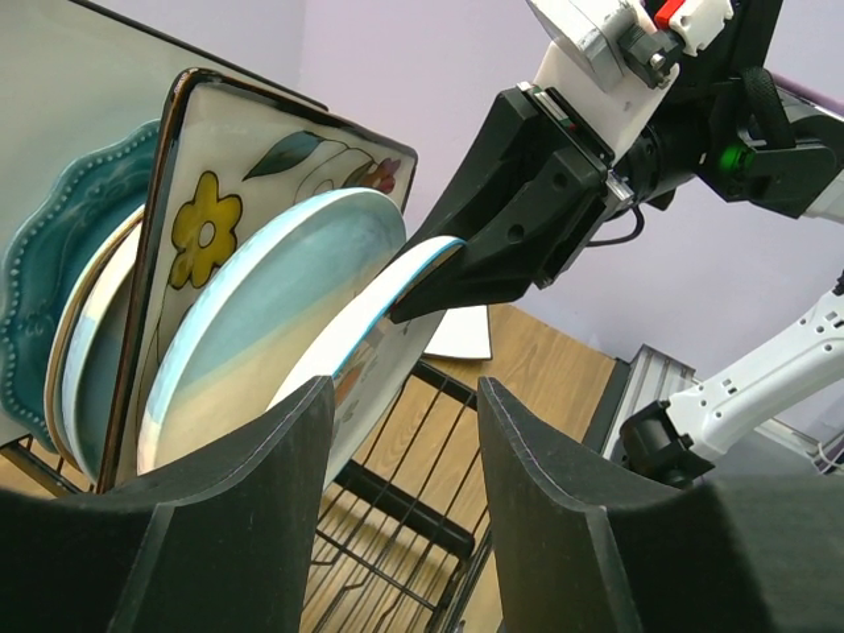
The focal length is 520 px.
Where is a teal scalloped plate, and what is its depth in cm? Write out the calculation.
Pixel: (100, 187)
Edges: (8, 412), (104, 148)
Span in pixels = √((104 − 8)² + (412 − 148)²) = 281 px
Physical span ≈ 12.5 cm
Distance from the camera = focal length × physical span ÷ span in pixels = 520 × 12.5 ÷ 281 = 23.1 cm
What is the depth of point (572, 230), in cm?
26.4
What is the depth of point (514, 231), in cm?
25.0
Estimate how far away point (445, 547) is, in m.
0.501
